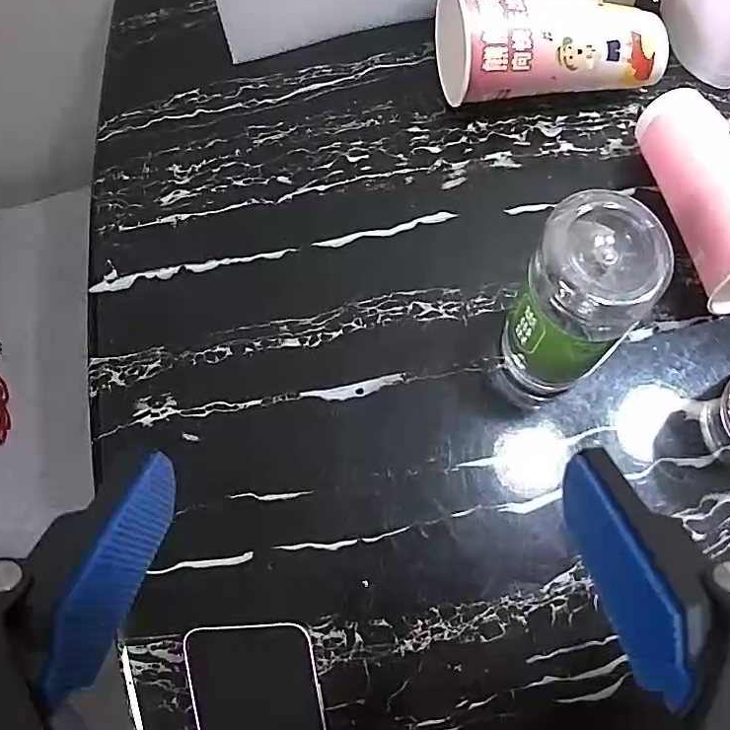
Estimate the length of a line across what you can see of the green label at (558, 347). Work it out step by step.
Actual span ≈ 4.9 cm
Opposite edges: (509, 314), (591, 369)
Span in the image = √((591 - 509)² + (369 - 314)²) = 99 px
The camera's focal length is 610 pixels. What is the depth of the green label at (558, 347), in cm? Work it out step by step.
Distance from the camera = focal length · actual span / span in the image = 610 · 4.9 / 99 = 30.2 cm
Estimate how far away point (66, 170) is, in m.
0.836
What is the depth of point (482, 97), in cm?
39.9
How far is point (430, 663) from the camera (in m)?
0.280
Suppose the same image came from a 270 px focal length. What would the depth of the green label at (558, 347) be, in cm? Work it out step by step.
Distance from the camera = focal length · actual span / span in the image = 270 · 4.9 / 99 = 13.4 cm
